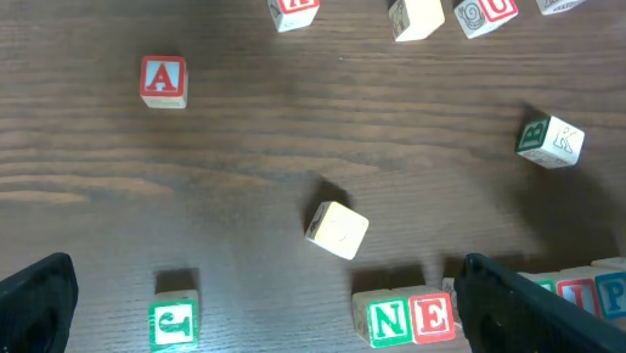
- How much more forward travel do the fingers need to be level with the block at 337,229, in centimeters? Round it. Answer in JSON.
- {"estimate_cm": 14}
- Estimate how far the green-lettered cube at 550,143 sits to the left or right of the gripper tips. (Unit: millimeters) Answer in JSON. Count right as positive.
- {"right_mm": 221}
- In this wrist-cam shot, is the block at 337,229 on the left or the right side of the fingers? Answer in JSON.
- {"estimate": "right"}
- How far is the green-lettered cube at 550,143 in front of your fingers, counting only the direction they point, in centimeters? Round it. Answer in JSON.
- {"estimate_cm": 20}
